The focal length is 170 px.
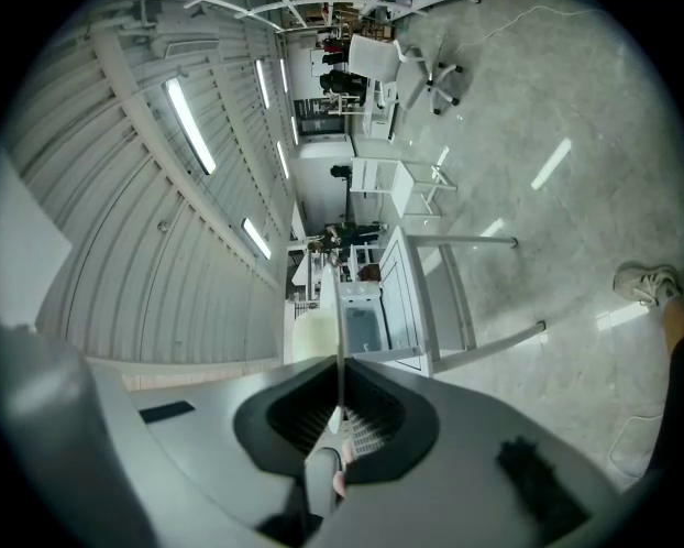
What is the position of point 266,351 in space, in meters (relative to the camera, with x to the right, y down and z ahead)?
(-1.743, 1.791, 3.448)

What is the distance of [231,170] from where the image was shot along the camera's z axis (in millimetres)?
2399

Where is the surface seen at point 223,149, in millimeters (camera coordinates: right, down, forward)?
(-2019, -2124, 2075)

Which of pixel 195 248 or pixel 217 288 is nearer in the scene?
pixel 195 248

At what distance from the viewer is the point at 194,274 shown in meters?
1.690

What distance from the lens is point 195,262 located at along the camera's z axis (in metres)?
1.714

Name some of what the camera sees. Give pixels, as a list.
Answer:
- plate (338, 324)

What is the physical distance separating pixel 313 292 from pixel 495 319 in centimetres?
391.1

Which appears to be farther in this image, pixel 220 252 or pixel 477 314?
pixel 220 252

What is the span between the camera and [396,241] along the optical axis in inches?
26.56

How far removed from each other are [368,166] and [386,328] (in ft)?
4.589

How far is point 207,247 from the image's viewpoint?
195.5 centimetres

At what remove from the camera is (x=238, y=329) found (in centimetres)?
255.0

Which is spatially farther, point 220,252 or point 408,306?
point 220,252

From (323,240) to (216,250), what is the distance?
181.8 centimetres

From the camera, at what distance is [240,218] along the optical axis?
2.801 meters

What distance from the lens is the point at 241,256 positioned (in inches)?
110.66

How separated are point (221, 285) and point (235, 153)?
2.494 metres
